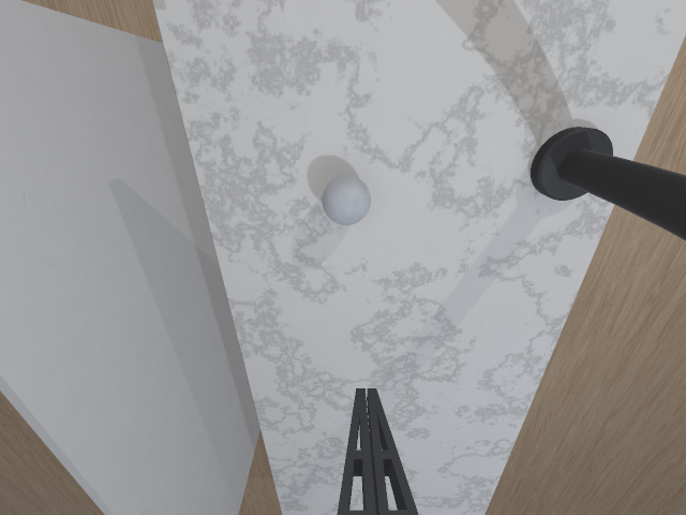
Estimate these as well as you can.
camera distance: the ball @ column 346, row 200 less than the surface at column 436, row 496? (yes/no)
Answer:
Yes.
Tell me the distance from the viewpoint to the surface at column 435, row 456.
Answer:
716 mm.
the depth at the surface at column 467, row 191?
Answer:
412 mm.
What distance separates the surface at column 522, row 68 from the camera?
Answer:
344 mm.
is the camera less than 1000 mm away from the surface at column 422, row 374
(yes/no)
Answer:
Yes.
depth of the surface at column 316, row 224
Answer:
437 mm.
